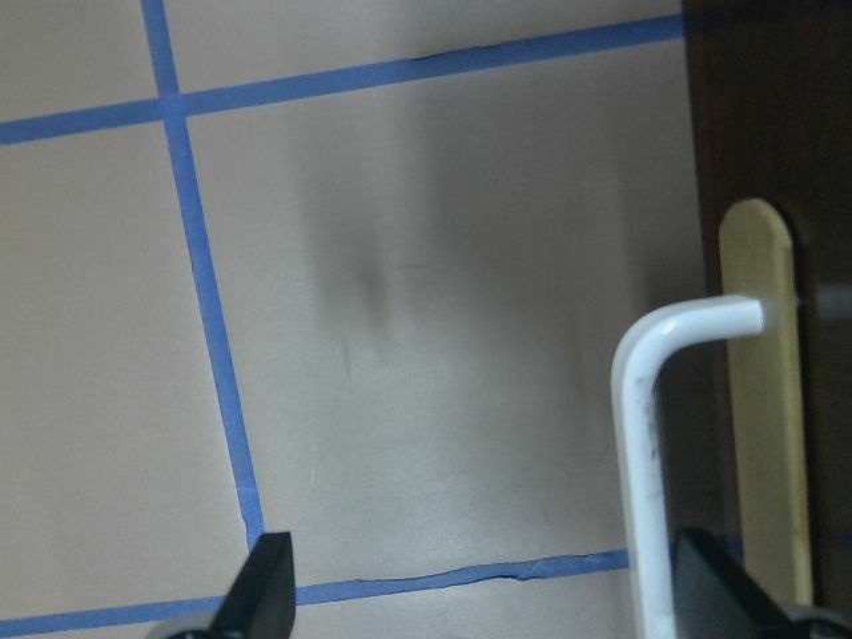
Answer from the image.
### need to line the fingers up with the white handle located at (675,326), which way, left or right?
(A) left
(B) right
(B) right

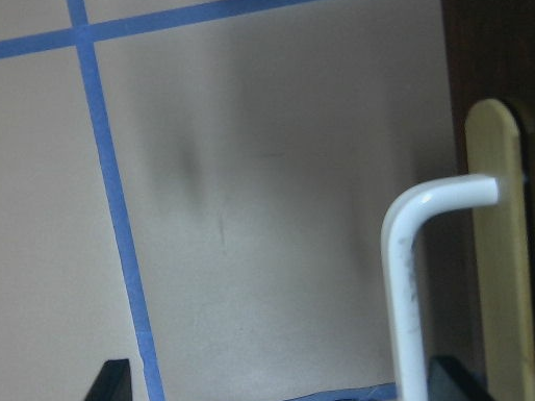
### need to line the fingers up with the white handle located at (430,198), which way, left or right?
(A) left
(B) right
(B) right

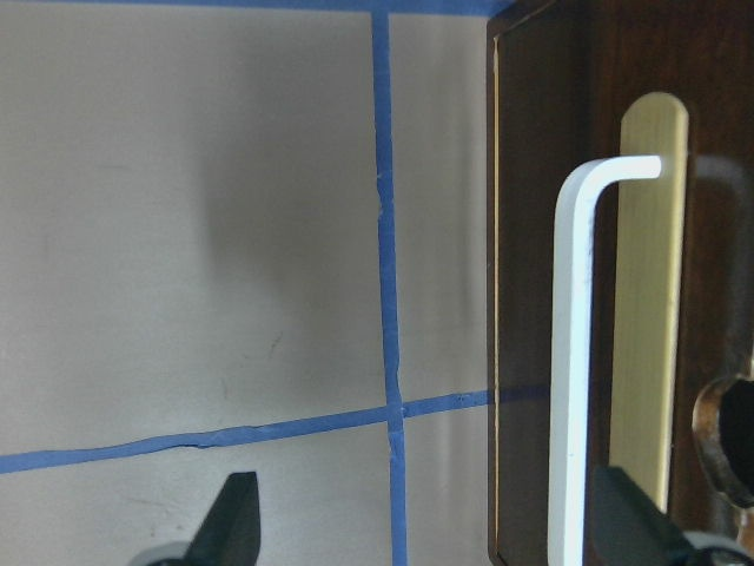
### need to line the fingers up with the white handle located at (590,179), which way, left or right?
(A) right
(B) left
(A) right

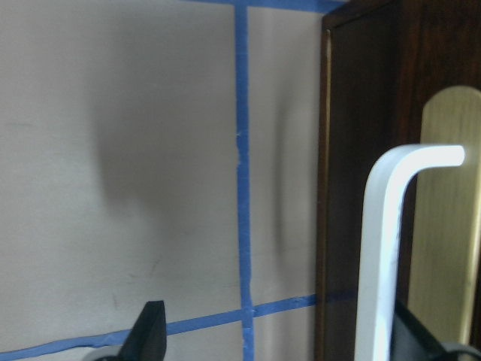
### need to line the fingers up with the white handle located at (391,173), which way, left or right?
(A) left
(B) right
(B) right

